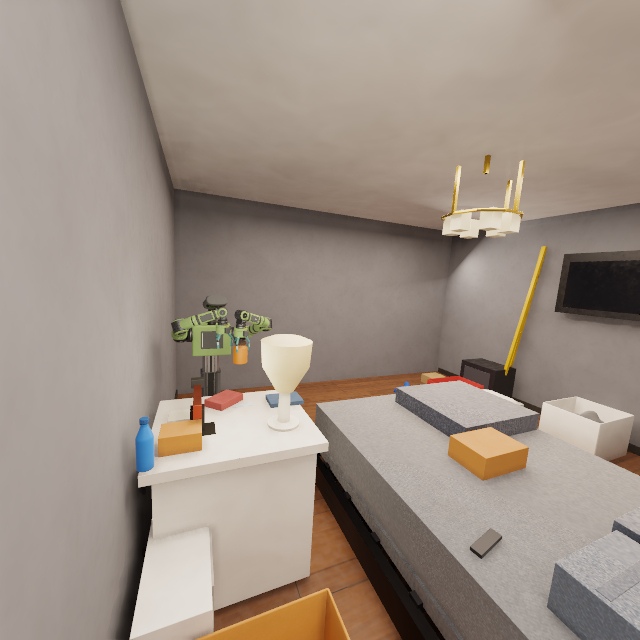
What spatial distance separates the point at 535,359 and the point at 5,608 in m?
5.05

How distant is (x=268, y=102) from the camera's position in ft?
5.60

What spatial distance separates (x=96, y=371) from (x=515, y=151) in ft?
9.23

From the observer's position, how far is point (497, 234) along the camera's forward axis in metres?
2.32

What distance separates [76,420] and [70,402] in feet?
0.21

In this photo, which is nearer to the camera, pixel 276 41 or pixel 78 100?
pixel 78 100

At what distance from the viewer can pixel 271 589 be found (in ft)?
5.09

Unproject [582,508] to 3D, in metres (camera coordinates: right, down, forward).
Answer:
(1.355, 0.973, 1.502)

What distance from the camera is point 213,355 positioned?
85.88 inches

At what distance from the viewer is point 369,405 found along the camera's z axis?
8.546ft

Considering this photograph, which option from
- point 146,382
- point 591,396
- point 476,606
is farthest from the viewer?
point 591,396

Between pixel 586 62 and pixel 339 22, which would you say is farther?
pixel 586 62

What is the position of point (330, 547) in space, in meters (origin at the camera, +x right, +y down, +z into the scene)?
(0.066, 1.437, 1.839)

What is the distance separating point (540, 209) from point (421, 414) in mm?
3099

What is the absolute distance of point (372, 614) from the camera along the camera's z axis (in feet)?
4.86

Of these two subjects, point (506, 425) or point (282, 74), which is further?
point (506, 425)

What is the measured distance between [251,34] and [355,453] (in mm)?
2276

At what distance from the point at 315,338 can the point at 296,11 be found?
383.6 cm

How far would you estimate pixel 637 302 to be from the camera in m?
3.03

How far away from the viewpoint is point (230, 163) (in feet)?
8.81

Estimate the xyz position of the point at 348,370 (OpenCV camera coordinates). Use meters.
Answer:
(0.488, 0.865, 4.983)

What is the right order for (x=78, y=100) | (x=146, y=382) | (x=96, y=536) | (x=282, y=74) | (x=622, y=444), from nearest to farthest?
1. (x=78, y=100)
2. (x=96, y=536)
3. (x=282, y=74)
4. (x=146, y=382)
5. (x=622, y=444)

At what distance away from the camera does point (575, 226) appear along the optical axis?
3.65 metres
